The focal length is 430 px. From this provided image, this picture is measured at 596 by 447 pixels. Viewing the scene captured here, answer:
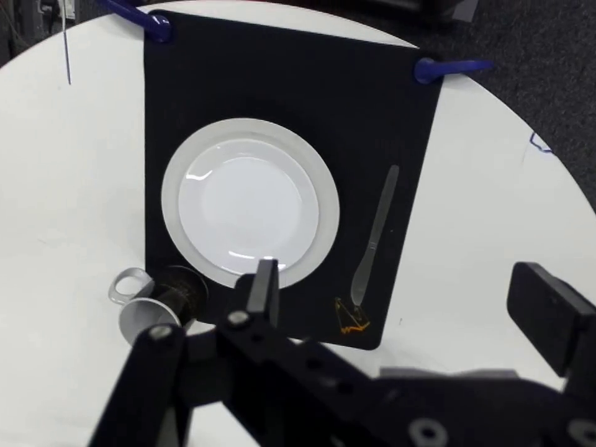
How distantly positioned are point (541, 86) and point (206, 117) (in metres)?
1.060

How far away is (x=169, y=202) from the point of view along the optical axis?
0.588 metres

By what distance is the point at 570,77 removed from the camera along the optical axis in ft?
3.860

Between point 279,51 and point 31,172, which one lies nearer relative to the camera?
point 279,51

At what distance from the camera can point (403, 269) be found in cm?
60.4

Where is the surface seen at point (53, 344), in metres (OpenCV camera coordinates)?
(-0.413, 0.204, 0.730)

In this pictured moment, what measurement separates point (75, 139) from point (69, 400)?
47.3 centimetres

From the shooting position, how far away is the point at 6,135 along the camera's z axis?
0.615 m

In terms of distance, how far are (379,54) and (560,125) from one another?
0.977 m

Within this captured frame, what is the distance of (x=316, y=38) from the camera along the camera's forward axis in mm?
515

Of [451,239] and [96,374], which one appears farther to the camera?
[96,374]

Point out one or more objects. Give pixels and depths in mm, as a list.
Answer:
- smaller plate (250,205): 587 mm
- knife (379,226): 586 mm

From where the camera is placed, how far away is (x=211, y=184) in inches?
22.91

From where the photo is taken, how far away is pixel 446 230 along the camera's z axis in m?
0.575

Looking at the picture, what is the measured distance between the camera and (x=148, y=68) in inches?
21.76

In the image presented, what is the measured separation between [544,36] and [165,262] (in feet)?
3.814

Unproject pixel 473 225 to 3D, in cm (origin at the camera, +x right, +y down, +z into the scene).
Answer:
(23.7, 0.3, 56.8)

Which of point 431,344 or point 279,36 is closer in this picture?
point 279,36
